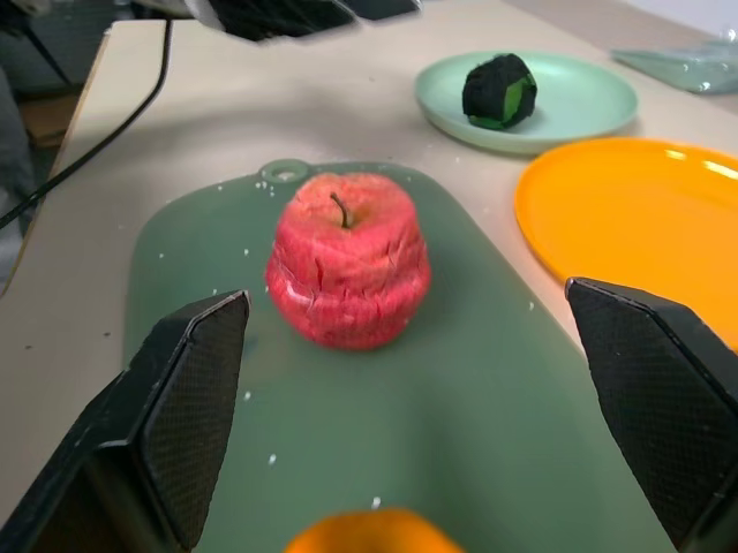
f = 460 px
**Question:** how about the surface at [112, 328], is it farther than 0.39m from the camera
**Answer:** nope

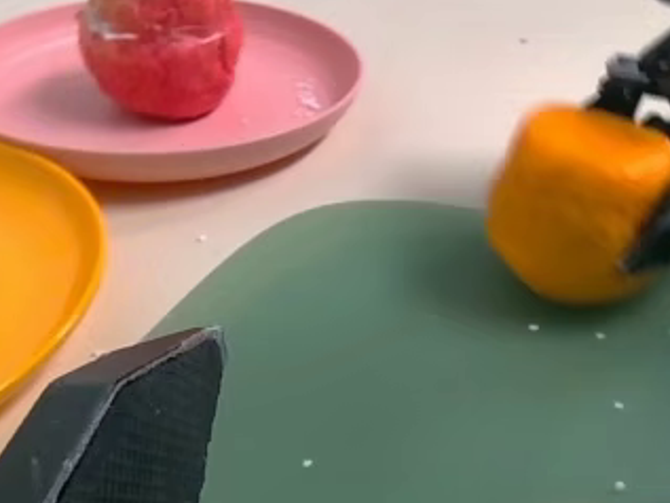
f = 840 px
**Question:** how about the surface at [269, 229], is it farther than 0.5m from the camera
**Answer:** nope

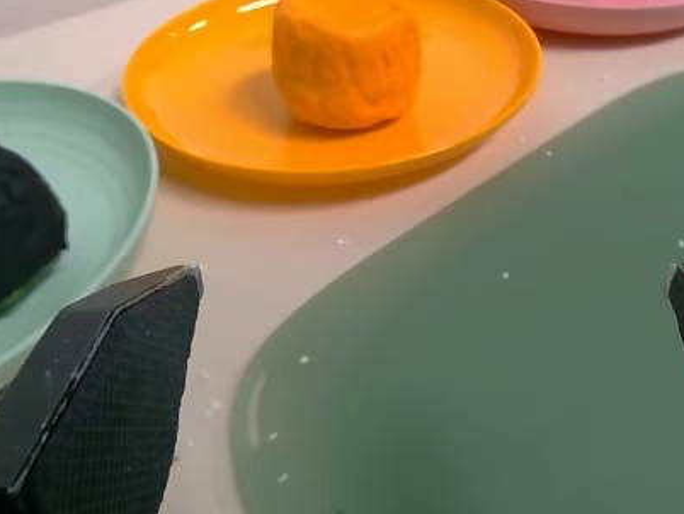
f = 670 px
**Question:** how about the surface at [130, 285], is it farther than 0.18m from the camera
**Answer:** nope

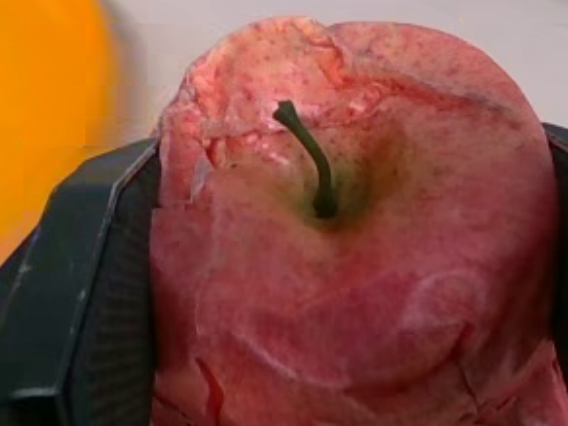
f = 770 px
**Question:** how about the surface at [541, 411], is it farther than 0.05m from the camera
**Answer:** yep

